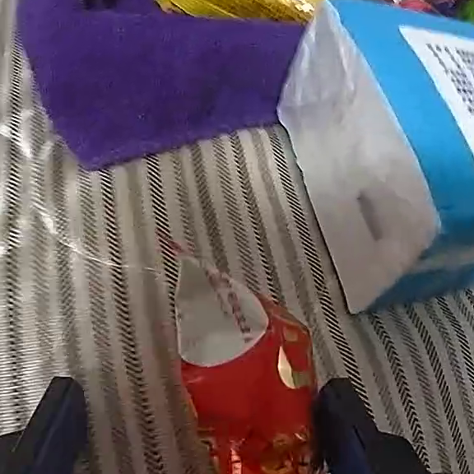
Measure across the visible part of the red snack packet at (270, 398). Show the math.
Physical size: about 2.8 cm
Opposite edges: (193, 407), (314, 393)
Size in the image = sqrt((314 - 193)^2 + (407 - 393)^2) = 122 px
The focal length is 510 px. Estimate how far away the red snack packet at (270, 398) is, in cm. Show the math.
Depth = focal length * physical size / size in the image = 510 * 2.8 / 122 = 11.7 cm
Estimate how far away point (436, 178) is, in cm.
11.5
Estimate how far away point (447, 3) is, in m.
0.23
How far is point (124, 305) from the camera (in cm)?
14.3
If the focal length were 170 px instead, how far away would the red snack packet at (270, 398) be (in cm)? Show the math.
Depth = focal length * physical size / size in the image = 170 * 2.8 / 122 = 3.9 cm
